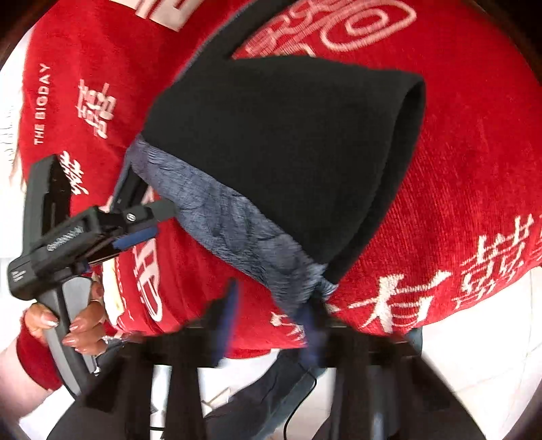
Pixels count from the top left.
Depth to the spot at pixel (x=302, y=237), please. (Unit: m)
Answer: Roughly 0.108 m
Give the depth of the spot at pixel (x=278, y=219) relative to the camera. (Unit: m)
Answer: Roughly 0.113 m
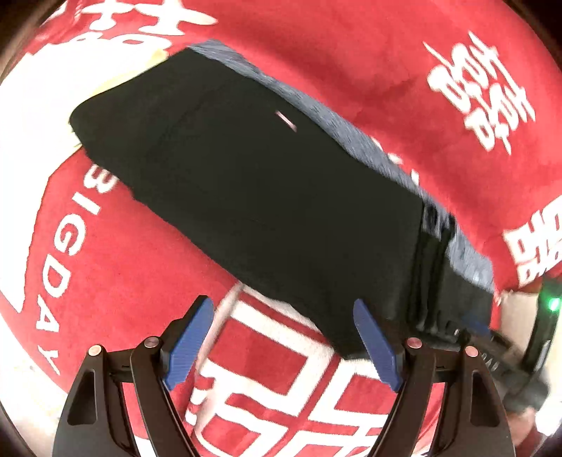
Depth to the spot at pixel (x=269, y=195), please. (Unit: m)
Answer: Roughly 0.163 m
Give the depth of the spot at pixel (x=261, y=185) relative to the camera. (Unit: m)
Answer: Roughly 0.161 m
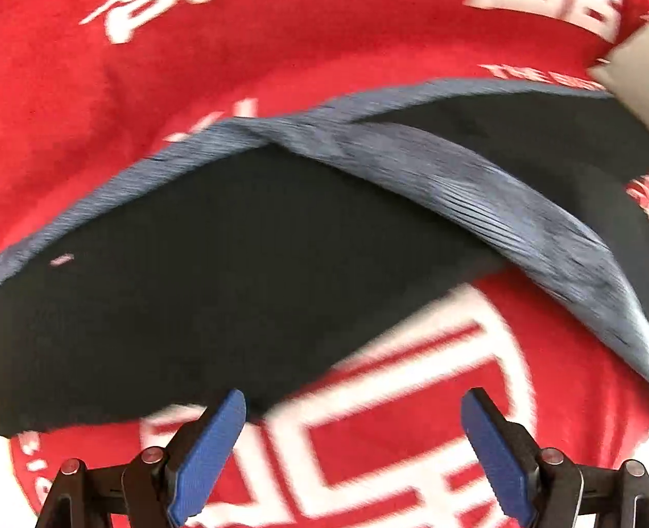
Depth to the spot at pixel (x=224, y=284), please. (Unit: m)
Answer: Roughly 0.186 m
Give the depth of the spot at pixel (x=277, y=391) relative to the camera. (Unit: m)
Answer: Roughly 0.161 m
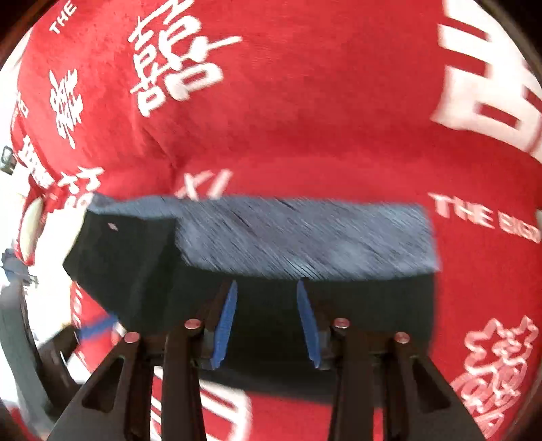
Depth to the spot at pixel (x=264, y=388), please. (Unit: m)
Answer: Roughly 0.146 m
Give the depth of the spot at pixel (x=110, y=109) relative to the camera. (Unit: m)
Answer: Roughly 0.218 m
